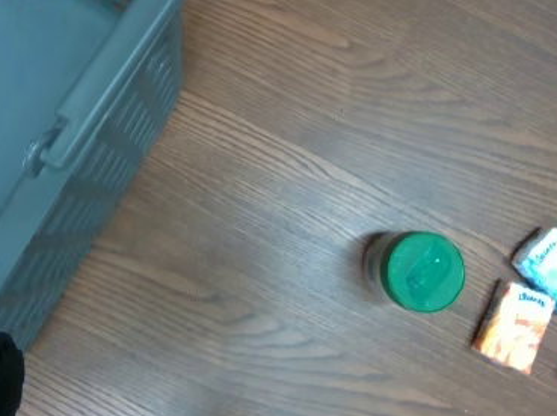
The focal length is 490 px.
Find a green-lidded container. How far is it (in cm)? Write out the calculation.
Pixel: (412, 260)
Edge pixels: (414, 232), (414, 311)
Size in pixels = 311 − 232 = 79 px
True size ≈ 6.3 cm
Depth = focal length × true size / size in pixels = 490 × 6.3 / 79 = 39.1 cm
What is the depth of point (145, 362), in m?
0.452
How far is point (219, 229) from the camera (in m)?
0.469
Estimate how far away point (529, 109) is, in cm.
50.8
